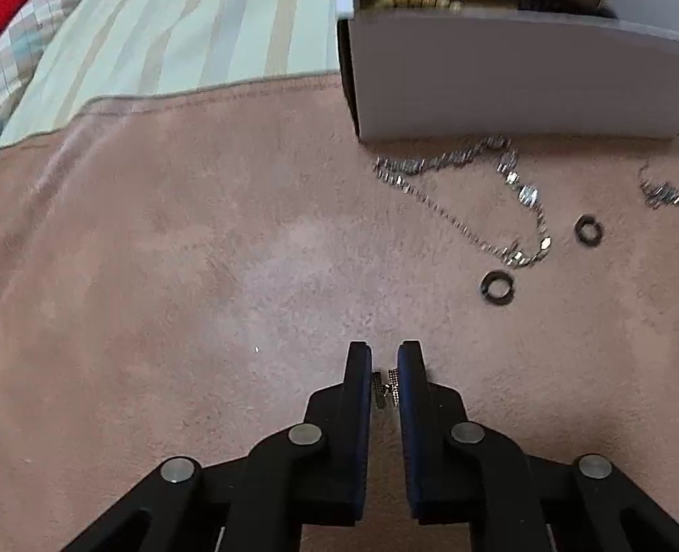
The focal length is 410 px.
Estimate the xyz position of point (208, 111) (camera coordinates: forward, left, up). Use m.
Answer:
(0.200, 0.072, 0.086)

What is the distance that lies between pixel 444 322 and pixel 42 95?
320 mm

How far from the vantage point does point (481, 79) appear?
0.460 ft

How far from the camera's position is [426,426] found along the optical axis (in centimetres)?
7.9

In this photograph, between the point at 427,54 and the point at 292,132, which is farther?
the point at 292,132

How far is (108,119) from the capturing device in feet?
0.68

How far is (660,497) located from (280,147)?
231mm

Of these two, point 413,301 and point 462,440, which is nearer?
point 462,440

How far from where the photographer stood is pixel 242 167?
18.4cm

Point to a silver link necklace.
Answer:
(486, 200)

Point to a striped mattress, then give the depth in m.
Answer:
[204, 18], 0.230 m

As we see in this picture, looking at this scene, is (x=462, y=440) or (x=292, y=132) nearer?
(x=462, y=440)

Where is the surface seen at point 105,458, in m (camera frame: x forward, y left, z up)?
(0.145, 0.102, -0.080)

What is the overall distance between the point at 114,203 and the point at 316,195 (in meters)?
0.11

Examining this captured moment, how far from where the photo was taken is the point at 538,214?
160mm

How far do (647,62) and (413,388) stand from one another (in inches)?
6.29

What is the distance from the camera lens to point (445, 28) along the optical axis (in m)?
0.12

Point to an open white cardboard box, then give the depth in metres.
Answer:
[520, 85], 0.142 metres

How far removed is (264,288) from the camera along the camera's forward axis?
0.16 meters

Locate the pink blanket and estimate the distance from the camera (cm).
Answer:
[177,300], 16.5 cm

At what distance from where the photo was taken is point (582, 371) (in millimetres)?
137

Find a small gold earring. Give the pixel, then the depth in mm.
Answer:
[386, 388], 145 mm
